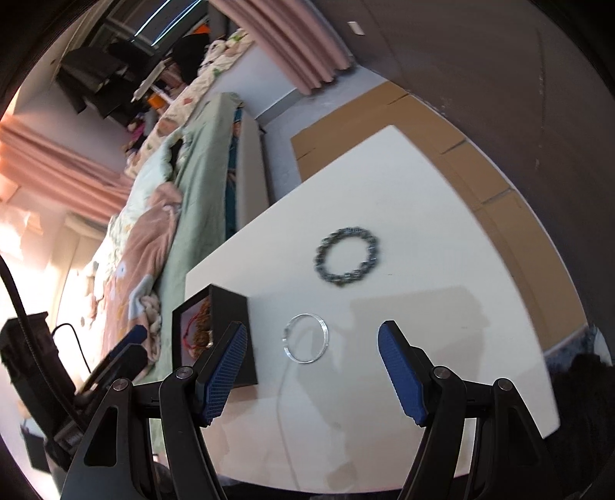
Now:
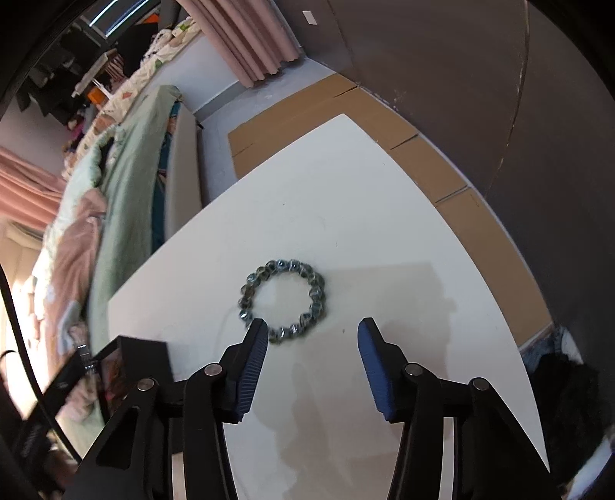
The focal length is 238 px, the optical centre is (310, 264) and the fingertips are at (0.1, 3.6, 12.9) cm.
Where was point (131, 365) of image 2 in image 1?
[217, 308]
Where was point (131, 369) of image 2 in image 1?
[217, 311]
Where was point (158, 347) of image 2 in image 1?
[240, 300]
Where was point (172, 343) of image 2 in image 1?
[251, 298]
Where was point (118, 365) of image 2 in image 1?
[207, 306]
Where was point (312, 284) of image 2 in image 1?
[369, 242]
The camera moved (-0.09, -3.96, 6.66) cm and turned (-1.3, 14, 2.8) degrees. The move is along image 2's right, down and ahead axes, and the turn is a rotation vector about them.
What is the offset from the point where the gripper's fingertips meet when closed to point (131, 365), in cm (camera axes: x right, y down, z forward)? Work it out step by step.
In image 1: (217, 308)
Lens distortion: too large to triangulate
Depth by eye ≈ 15.0 cm
Right of the camera ≈ -15.8 cm
Down from the camera ≈ 8.8 cm
From the fingertips = (right, down, depth) - fingertips = (-15.8, 8.8, 15.0) - (0.1, 3.6, 12.9) = (-15.9, 5.2, 2.1) cm
Is that point where the fingertips would close? no
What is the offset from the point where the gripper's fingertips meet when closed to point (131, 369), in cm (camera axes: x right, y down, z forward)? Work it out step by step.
In image 1: (217, 311)
Lens distortion: too large to triangulate
Depth by eye ≈ 14.7 cm
Right of the camera ≈ -15.6 cm
Down from the camera ≈ 9.1 cm
From the fingertips = (right, down, depth) - fingertips = (-15.6, 9.1, 14.7) - (0.1, 3.6, 12.9) = (-15.7, 5.5, 1.8) cm
Is that point where the fingertips would close? no
